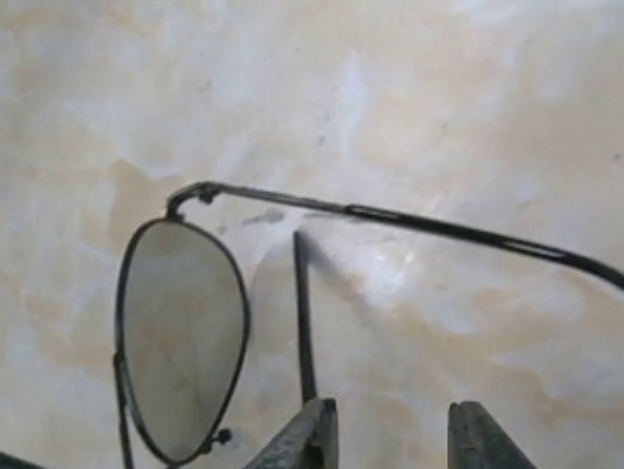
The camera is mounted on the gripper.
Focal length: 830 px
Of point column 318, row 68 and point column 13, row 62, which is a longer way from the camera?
point column 13, row 62
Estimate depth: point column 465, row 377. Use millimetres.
200
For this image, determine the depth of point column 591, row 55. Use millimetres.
197
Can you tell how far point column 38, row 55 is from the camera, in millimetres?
301
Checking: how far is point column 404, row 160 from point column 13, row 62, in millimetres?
161
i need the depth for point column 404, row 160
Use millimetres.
219
